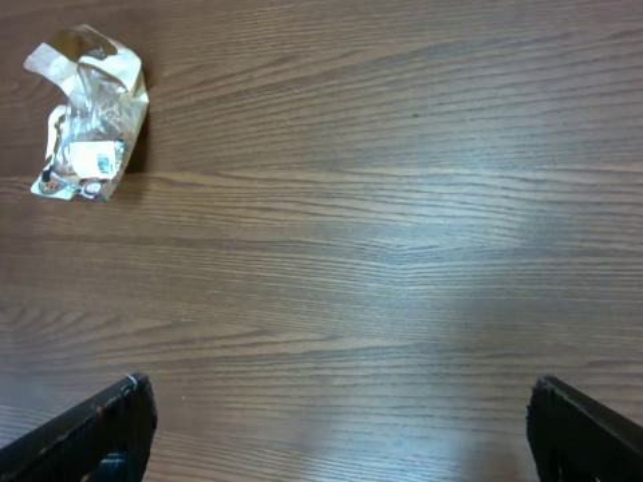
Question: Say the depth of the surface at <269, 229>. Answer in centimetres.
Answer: Around 45.2 centimetres.

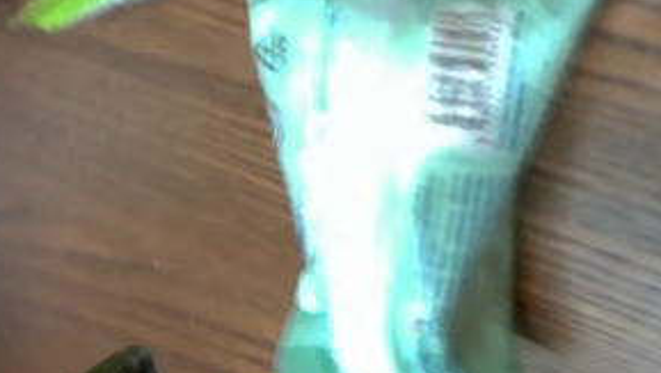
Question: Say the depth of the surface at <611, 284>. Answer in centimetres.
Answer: Around 18.2 centimetres.

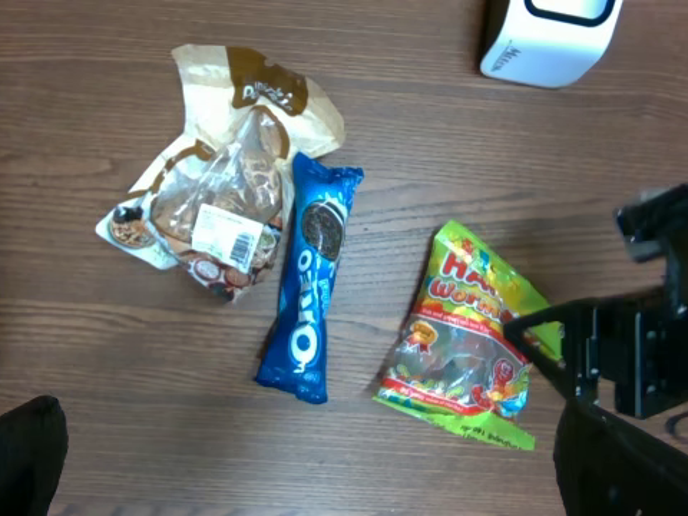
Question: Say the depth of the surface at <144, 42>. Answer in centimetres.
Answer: Around 39.5 centimetres.

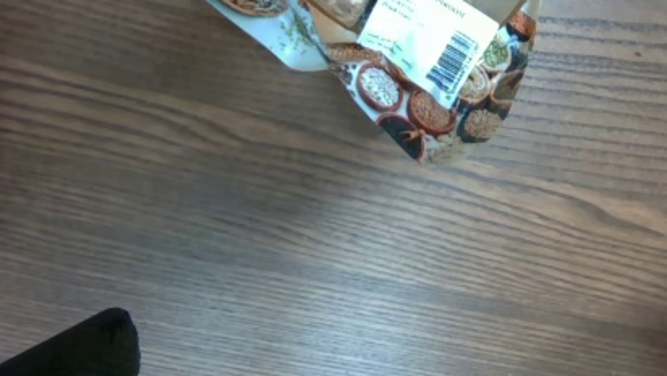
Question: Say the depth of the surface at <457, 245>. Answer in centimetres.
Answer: Around 28.1 centimetres.

